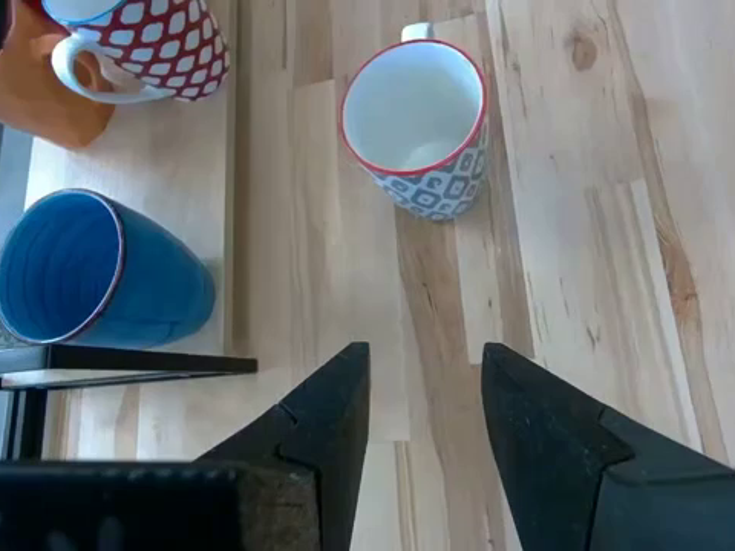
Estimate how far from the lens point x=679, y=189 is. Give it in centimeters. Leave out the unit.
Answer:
32.0
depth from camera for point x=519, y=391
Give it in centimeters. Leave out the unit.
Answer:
8.2
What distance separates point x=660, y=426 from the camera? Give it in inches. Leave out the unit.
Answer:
11.4
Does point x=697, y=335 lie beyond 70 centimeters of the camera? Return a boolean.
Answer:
False
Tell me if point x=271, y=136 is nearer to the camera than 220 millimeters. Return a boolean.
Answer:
False
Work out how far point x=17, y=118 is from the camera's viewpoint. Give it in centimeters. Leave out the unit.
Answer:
37.8
